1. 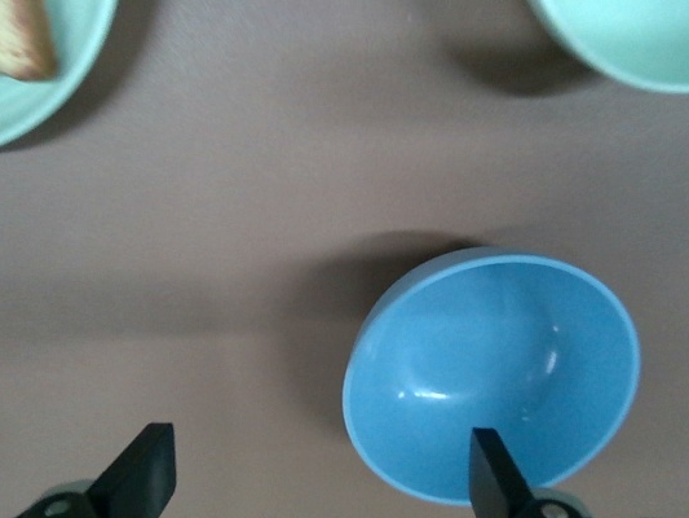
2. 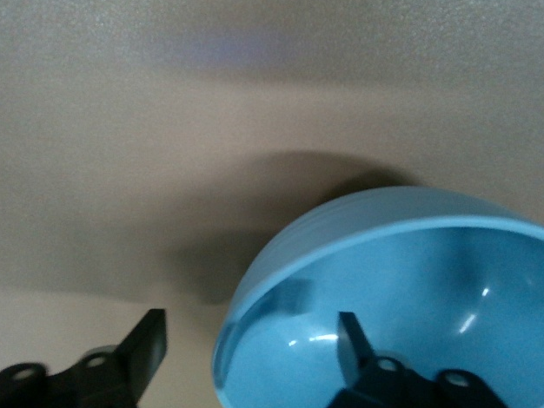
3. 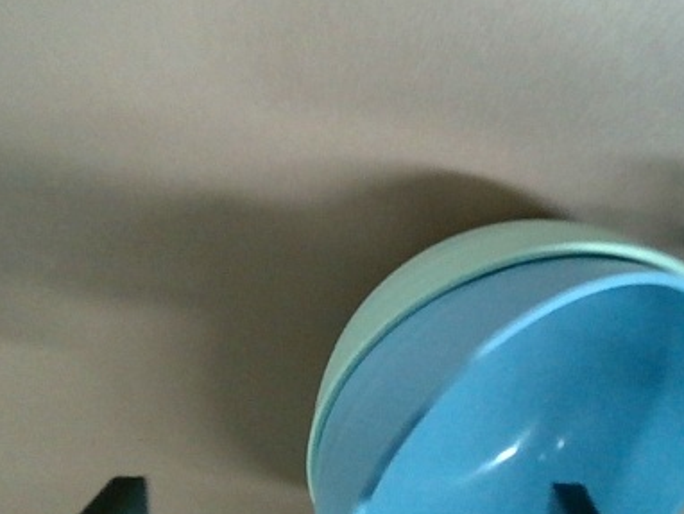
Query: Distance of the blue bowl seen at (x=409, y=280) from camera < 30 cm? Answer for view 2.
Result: Yes.
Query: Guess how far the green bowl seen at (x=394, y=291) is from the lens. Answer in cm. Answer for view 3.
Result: 18.8 cm.
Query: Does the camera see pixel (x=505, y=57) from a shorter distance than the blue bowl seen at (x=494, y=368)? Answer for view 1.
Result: Yes.
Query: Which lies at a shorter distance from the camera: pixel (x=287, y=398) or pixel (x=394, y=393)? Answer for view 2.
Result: Pixel (x=394, y=393).
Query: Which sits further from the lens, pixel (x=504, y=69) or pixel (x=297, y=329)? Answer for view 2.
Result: Pixel (x=297, y=329).
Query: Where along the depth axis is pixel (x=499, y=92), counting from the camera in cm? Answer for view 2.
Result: 12.3 cm.
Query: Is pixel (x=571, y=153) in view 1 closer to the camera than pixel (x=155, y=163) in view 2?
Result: No.
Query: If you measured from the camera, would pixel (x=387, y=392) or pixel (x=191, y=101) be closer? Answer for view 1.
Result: Pixel (x=191, y=101).
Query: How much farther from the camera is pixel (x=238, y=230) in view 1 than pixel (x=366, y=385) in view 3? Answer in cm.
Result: 8.1 cm.
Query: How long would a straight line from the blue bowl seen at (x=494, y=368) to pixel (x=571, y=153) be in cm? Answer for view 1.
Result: 11.9 cm.
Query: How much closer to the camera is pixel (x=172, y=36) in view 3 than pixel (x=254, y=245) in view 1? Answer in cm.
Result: 6.4 cm.
